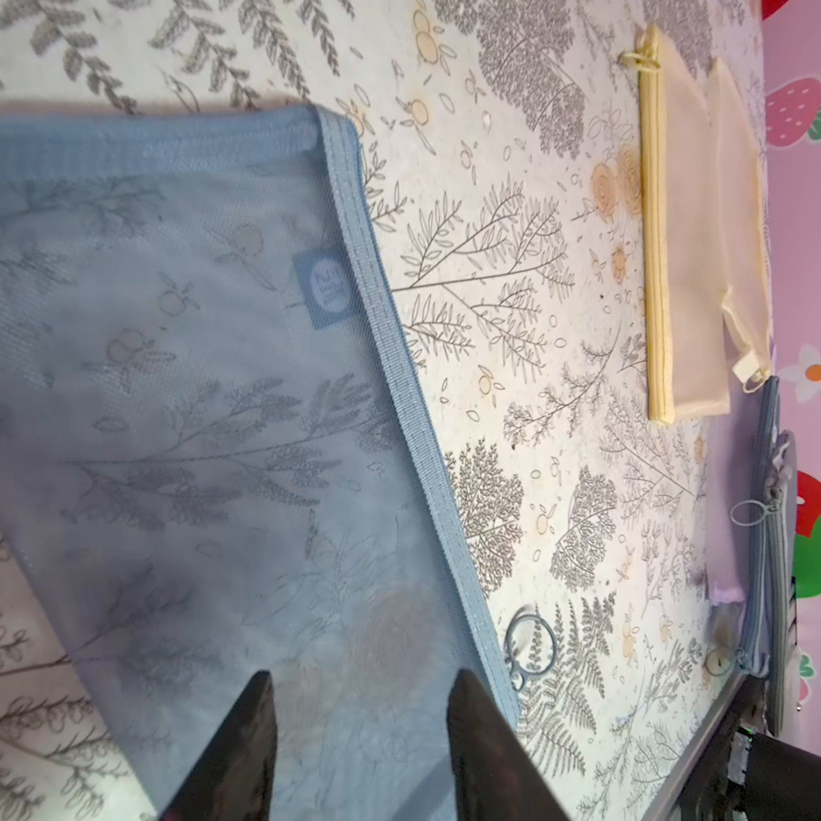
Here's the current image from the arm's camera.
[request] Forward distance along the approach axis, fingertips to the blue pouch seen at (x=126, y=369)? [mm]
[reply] 38 mm
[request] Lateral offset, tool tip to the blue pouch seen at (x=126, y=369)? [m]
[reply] 0.057 m left
